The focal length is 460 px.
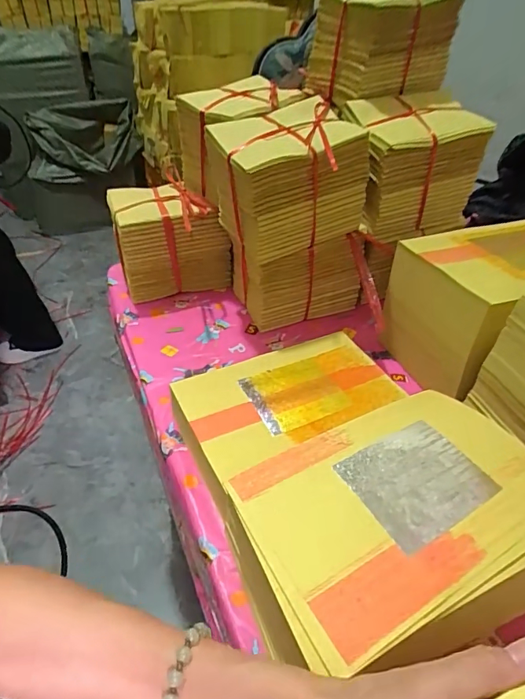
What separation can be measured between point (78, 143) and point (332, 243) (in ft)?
7.565

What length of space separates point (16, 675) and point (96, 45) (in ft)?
9.154

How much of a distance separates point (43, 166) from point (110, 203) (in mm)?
1835

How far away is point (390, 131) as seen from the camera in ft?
1.821

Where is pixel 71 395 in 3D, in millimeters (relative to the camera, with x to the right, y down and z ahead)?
(-647, 156, 1574)

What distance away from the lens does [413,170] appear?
0.577m

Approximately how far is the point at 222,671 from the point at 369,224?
21.12 inches

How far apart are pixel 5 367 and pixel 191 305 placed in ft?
4.115

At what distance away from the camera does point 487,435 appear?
404 millimetres

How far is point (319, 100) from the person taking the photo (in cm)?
56.5

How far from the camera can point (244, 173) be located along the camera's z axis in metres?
0.508

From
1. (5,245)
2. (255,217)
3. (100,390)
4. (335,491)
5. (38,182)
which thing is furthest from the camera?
(38,182)

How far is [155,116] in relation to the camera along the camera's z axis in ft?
6.588

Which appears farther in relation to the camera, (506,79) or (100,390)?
(100,390)

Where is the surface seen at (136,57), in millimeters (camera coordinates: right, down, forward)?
(-619, -1433, 2275)

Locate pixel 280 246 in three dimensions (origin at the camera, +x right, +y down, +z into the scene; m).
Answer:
(0.022, -0.130, 0.582)

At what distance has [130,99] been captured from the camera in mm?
2079

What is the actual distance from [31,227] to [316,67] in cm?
214.4

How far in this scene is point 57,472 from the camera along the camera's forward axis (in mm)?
1348

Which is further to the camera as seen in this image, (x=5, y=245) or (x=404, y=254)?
(x=5, y=245)

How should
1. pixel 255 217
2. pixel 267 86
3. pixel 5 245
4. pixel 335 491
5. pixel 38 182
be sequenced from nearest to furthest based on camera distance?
pixel 335 491
pixel 255 217
pixel 267 86
pixel 5 245
pixel 38 182

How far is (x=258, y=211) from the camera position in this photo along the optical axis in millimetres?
534

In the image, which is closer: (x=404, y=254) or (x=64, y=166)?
(x=404, y=254)
